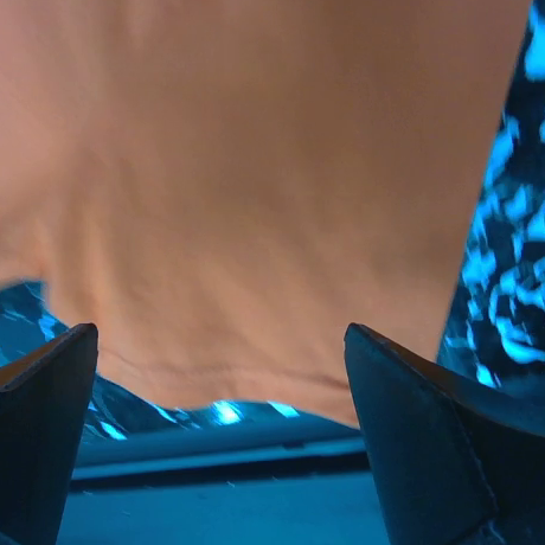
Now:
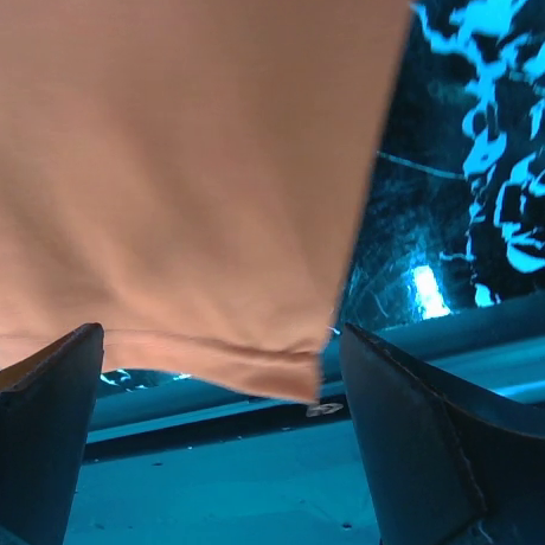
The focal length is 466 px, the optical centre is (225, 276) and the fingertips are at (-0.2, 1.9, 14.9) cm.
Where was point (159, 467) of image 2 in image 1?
[203, 500]
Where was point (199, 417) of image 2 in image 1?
[240, 458]
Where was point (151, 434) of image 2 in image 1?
[199, 469]
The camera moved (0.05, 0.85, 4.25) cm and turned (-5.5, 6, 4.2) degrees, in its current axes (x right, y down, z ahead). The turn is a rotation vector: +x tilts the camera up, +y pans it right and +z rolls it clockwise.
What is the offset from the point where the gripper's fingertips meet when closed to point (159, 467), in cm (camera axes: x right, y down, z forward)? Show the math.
In image 1: (203, 500)
Lens distortion: small
Corrected for the turn = (203, 500) rotated by (5.5, -6, -4.2) degrees = (170, 452)
Shift in y = 452 - 467 = -15 px
Pixels from centre = 452 - 276 = 176 px
Depth = (focal length * move down - pixels from centre * move ahead) / shift = (466 * 0.85 - 176 * 4.25) / (-15) = (396.1 - 748) / (-15) = -351.9 / (-15) = 23.5 cm
Right of the camera = (x - centre x) * depth / focal length = (159 - 225) * 23.5 / 466 = -3.3 cm
Down from the camera = (y - centre y) * depth / focal length = (467 - 276) * 23.5 / 466 = 9.6 cm
Offset = (right, down, depth) - fingertips = (-3.3, 9.6, 23.5) - (-0.2, 1.9, 14.9) = (-3.1, 7.7, 8.6) cm
Is that point where the fingertips would close? no
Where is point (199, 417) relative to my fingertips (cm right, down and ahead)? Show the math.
In image 1: (240, 458)
Lens distortion: small
Corrected for the turn = (240, 458) rotated by (5.5, -6, -4.2) degrees = (203, 409)
Shift in y = 409 - 417 = -8 px, too small to triangulate
Depth ≈ 21.1 cm
Right of the camera = (x - centre x) * depth / focal length = (199 - 225) * 21.1 / 466 = -1.2 cm
Down from the camera = (y - centre y) * depth / focal length = (417 - 276) * 21.1 / 466 = 6.4 cm
Offset = (right, down, depth) - fingertips = (-1.2, 6.4, 21.1) - (-0.2, 1.9, 14.9) = (-1.0, 4.5, 6.2) cm
Is that point where the fingertips would close? no
